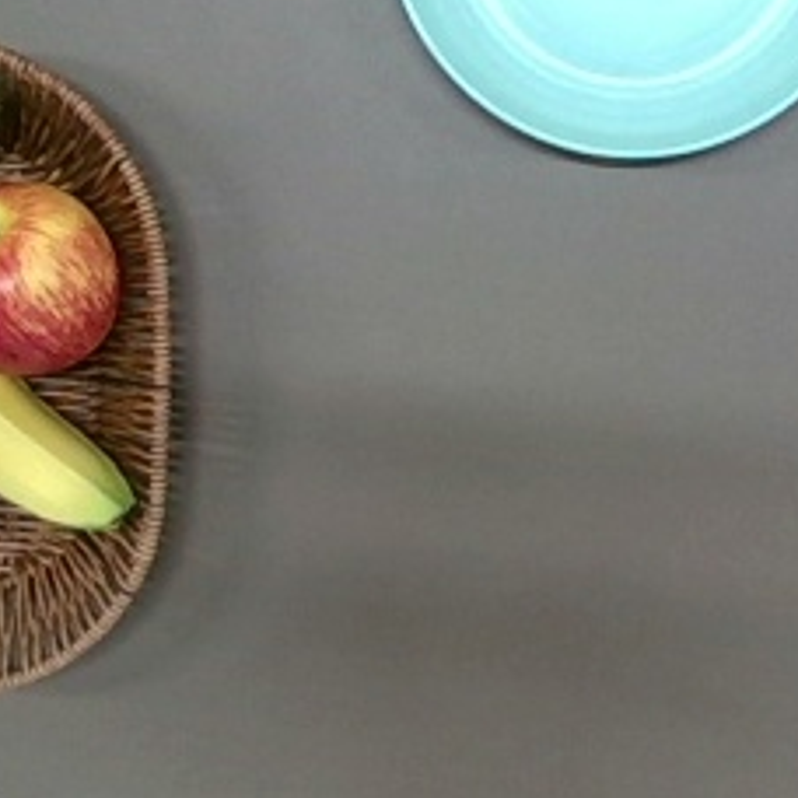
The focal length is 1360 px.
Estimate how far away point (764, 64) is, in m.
0.54
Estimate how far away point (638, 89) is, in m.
0.55
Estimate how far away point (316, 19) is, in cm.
55.9
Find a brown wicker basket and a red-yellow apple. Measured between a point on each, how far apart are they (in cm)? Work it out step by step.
Brown wicker basket: pixel (1, 607), depth ≈ 59.3 cm
Red-yellow apple: pixel (15, 271), depth ≈ 50.9 cm
Gap across the image ≈ 14.8 cm
Depth gap = 59.3 − 50.9 = 8.4 cm
Total distance = √(gap across the image² + depth gap²) = √(14.8² + 8.4²) = 17.0 cm
